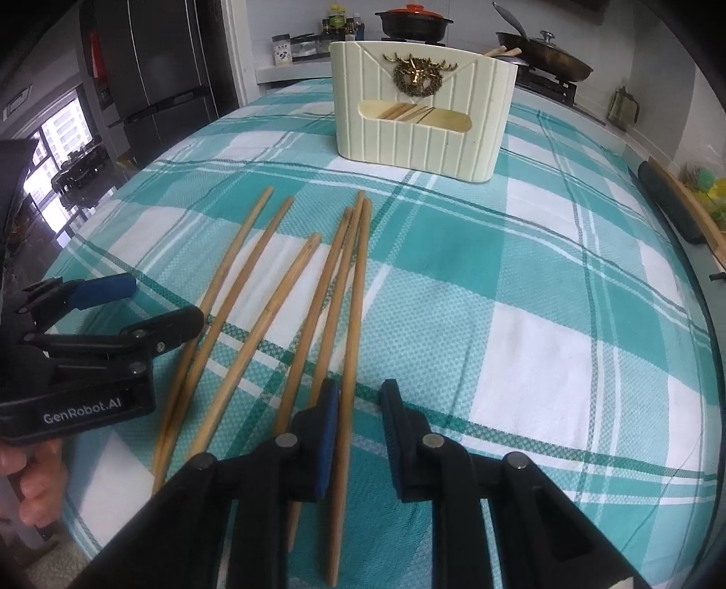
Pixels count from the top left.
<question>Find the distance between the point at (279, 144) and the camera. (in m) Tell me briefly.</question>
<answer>About 0.282 m from the camera.</answer>
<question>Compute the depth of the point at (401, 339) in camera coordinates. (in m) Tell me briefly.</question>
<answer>Looks like 0.140 m.</answer>
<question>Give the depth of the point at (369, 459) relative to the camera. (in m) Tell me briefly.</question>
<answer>About 0.108 m.</answer>
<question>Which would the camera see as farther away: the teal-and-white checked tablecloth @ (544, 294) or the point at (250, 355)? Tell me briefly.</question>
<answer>The farther one is the teal-and-white checked tablecloth @ (544, 294).</answer>
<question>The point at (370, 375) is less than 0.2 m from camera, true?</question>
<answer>Yes.</answer>
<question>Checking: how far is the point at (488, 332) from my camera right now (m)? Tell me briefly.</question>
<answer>About 0.141 m from the camera.</answer>
